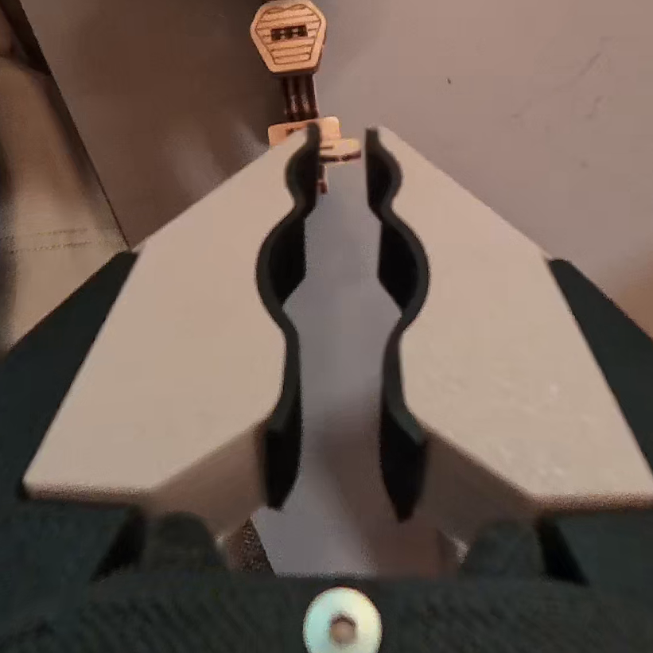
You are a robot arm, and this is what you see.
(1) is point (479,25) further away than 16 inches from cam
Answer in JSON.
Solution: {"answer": false}
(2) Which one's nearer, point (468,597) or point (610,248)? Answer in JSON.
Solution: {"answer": "point (468,597)"}
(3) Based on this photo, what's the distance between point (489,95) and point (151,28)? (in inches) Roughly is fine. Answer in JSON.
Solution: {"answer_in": 4}
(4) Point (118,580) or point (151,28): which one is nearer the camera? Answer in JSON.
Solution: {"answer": "point (118,580)"}
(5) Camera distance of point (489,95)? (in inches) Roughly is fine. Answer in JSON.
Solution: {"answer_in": 7}
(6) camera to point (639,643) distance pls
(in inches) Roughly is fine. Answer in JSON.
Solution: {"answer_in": 2}
